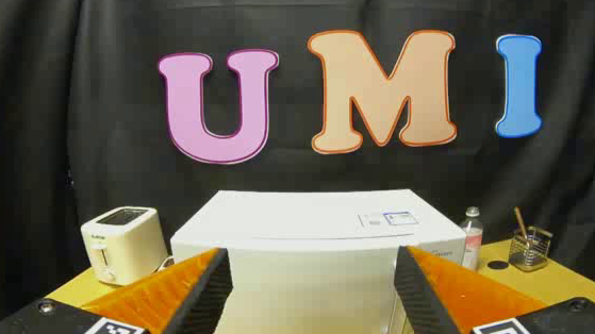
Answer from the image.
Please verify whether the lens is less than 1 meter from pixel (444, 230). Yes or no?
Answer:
yes
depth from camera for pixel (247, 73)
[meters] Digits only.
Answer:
0.729
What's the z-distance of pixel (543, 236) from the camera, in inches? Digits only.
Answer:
24.3
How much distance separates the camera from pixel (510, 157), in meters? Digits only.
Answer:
0.750
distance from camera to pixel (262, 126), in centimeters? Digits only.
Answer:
75.7
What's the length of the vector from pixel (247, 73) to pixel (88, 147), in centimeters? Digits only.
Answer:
48.2
